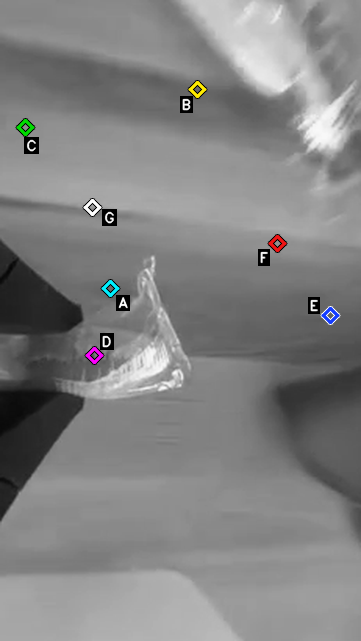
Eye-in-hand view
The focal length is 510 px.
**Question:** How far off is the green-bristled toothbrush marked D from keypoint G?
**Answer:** 6.9 cm

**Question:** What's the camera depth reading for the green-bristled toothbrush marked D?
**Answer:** 9.9 cm

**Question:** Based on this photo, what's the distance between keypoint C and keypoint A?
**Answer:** 5.4 cm

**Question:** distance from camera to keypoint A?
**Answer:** 15.9 cm

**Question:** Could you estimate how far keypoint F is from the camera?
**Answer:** 17.3 cm

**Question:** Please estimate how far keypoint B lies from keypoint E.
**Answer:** 8.9 cm

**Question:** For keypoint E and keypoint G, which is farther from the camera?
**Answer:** keypoint E

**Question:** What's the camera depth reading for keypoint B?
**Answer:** 15.7 cm

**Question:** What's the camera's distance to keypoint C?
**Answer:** 14.4 cm

